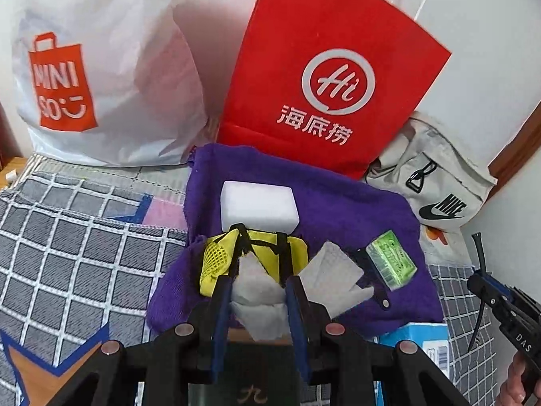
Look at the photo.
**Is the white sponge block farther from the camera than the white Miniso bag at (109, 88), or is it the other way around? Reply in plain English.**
It would be the white sponge block.

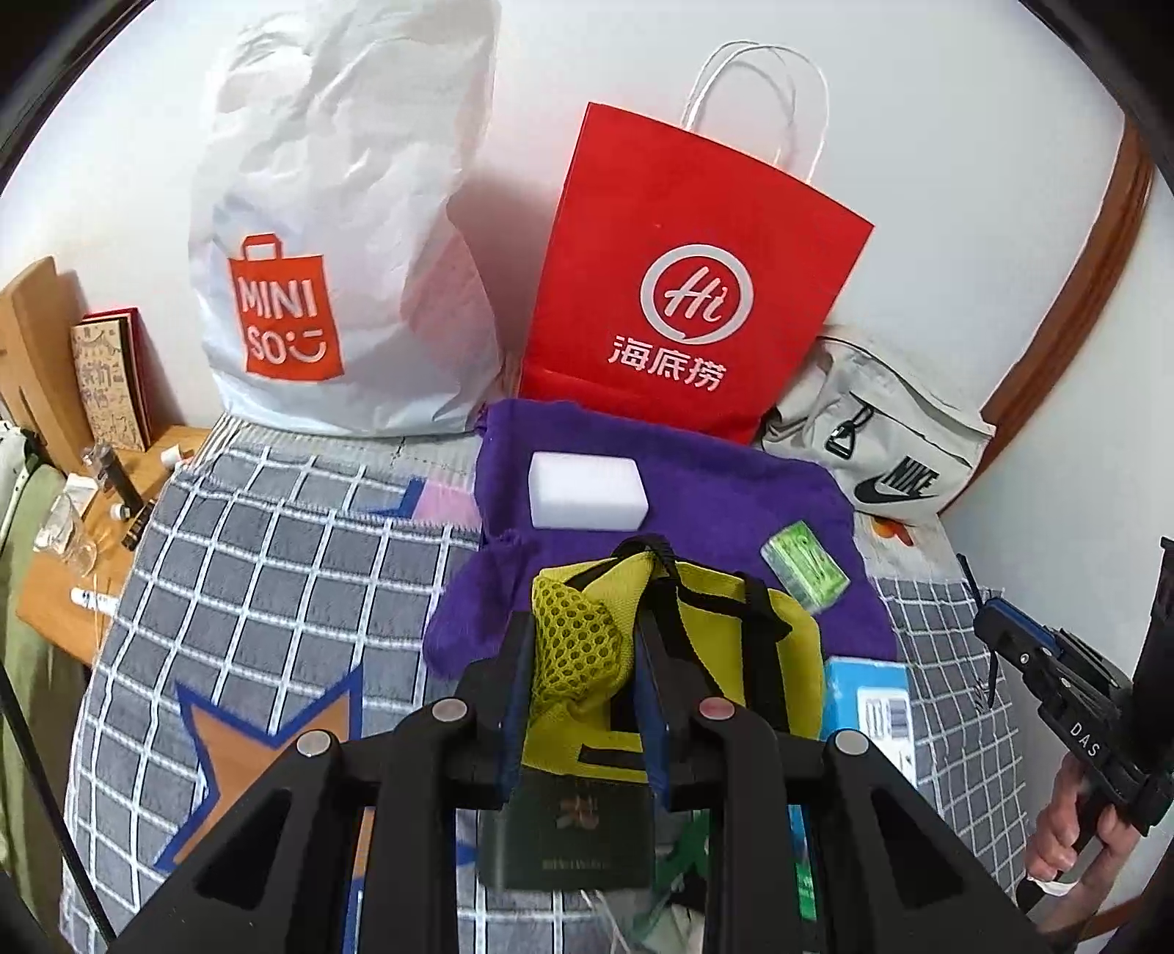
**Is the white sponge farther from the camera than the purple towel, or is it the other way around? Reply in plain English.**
It would be the purple towel.

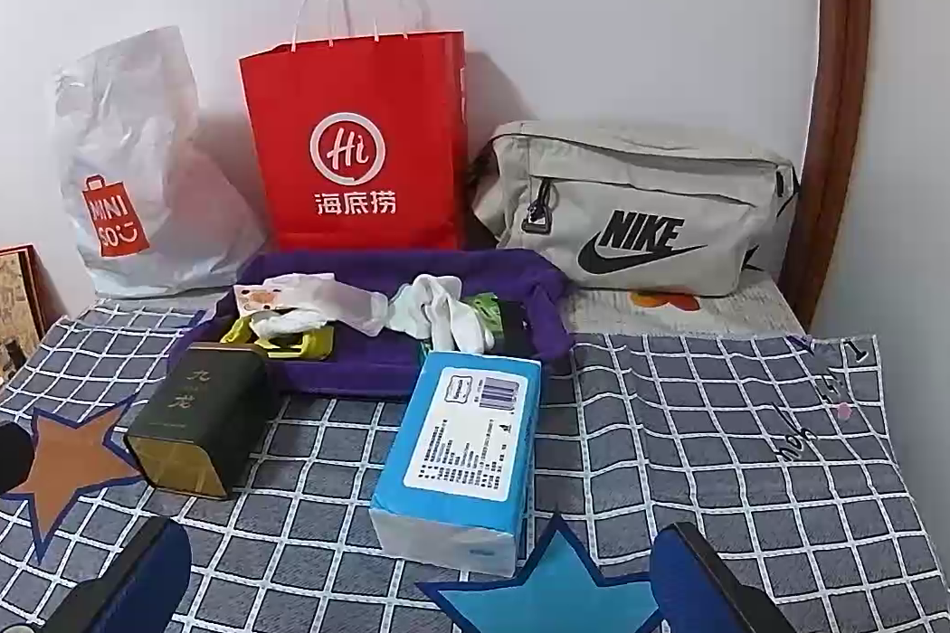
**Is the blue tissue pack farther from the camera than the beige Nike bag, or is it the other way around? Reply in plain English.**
It would be the beige Nike bag.

